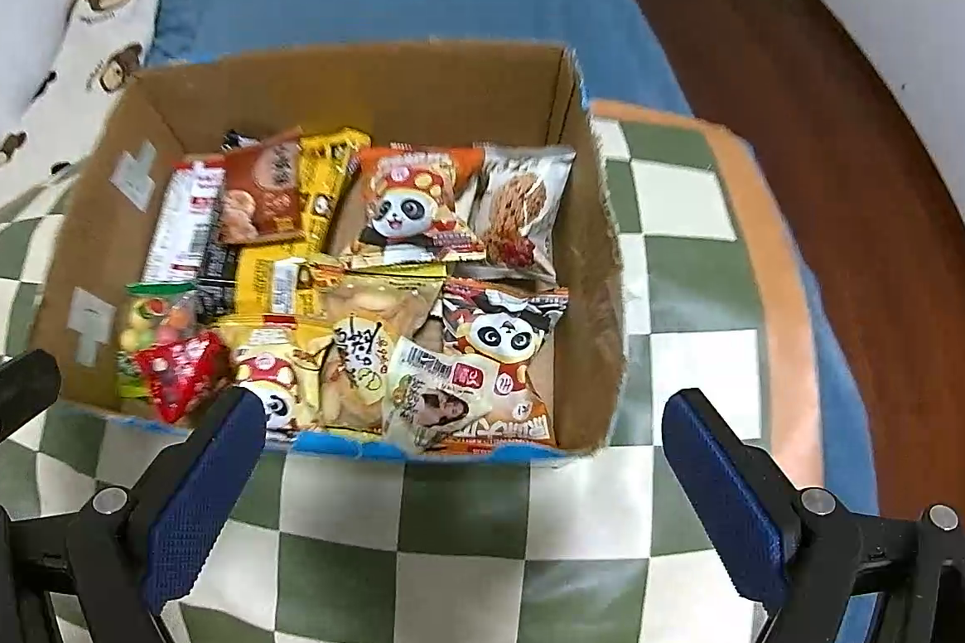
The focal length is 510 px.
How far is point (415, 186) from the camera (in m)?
0.306
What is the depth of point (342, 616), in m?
0.266
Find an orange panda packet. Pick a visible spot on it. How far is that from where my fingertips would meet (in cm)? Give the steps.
Where the fingertips would meet: pixel (468, 388), depth ≈ 12.9 cm
Orange panda packet: pixel (499, 323), depth ≈ 30.6 cm
Forward = object depth - fingertip depth = 30.6 - 12.9 = 17.7 cm
Right of the fingertips ≈ 2.0 cm
Down from the fingertips ≈ 0.9 cm
Straight-line distance = √(forward² + right² + down²) = √(17.7² + 2.0² + 0.9²) = 17.8 cm
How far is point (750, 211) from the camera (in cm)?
37.8
